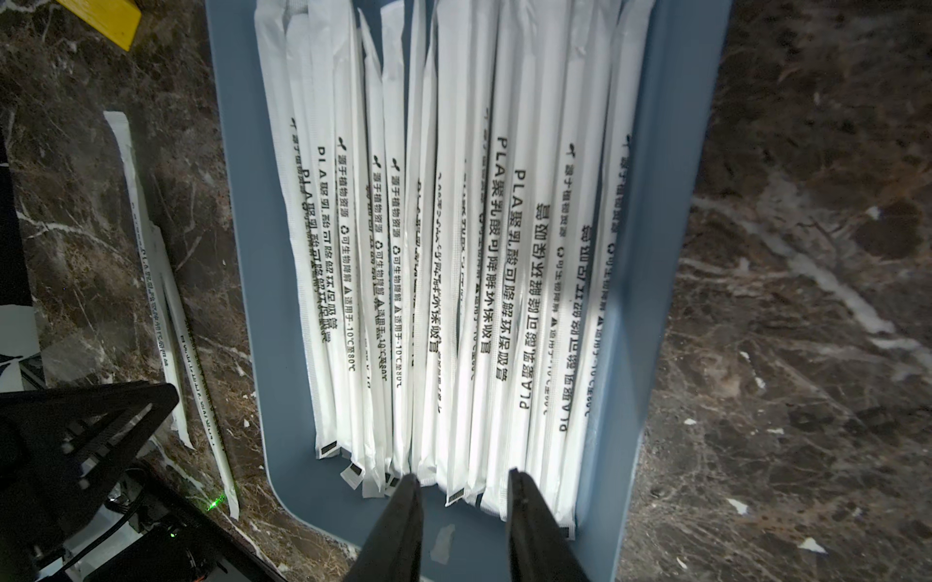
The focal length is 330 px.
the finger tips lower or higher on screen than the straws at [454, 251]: lower
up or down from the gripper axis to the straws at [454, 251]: up
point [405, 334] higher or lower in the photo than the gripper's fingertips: higher
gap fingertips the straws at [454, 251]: 9.3 centimeters
